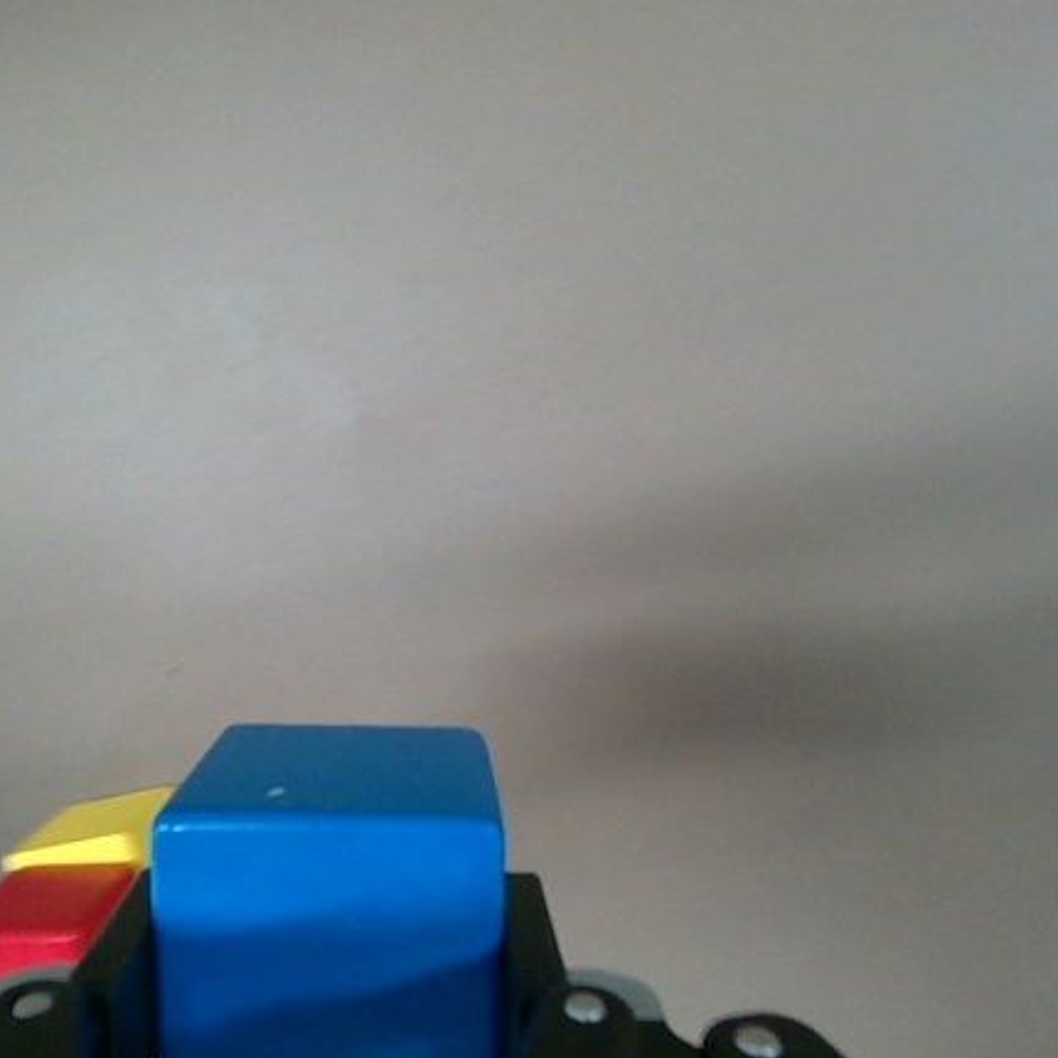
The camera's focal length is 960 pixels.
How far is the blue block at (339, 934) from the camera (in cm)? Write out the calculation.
Physical size: about 4.8 cm
Edge pixels: (157, 931), (501, 937)
Size in the image = sqrt((501 - 157)^2 + (937 - 931)^2) = 344 px
Depth = focal length * physical size / size in the image = 960 * 4.8 / 344 = 13.4 cm
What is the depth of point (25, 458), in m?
0.371
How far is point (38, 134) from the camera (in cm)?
34.9
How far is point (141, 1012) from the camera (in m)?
0.130
